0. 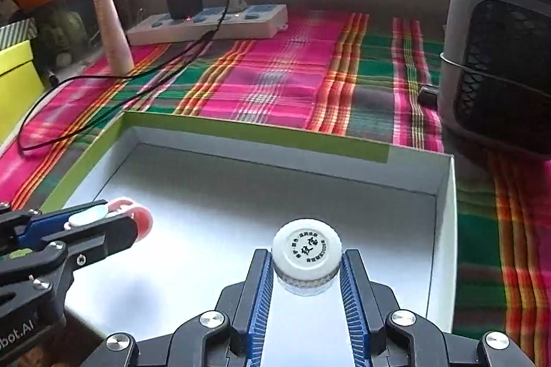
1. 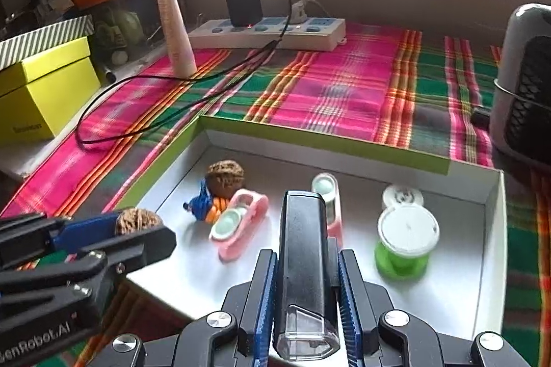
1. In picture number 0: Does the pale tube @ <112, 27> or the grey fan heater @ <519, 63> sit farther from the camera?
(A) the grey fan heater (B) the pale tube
B
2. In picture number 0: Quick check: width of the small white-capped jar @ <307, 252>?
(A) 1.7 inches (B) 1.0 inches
B
